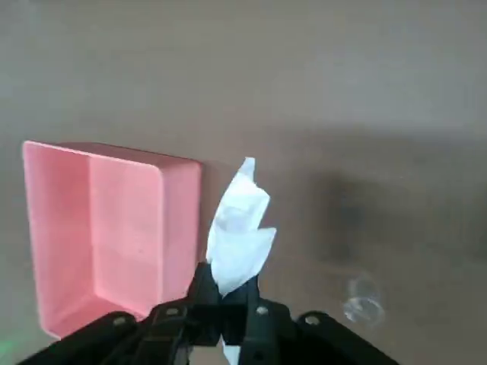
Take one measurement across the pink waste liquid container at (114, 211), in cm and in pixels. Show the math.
Physical size ~ 25.6 cm
Opposite edges: (31, 239), (196, 243)
Size in the image = sqrt((196 - 31)**2 + (243 - 239)**2) = 165 px
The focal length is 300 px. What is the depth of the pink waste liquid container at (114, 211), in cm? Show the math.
Depth = focal length * physical size / size in the image = 300 * 25.6 / 165 = 46.5 cm
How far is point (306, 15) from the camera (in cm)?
33.5
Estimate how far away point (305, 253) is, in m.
0.394
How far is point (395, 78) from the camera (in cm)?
31.5
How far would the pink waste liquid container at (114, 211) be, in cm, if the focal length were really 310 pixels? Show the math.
Depth = focal length * physical size / size in the image = 310 * 25.6 / 165 = 48.1 cm
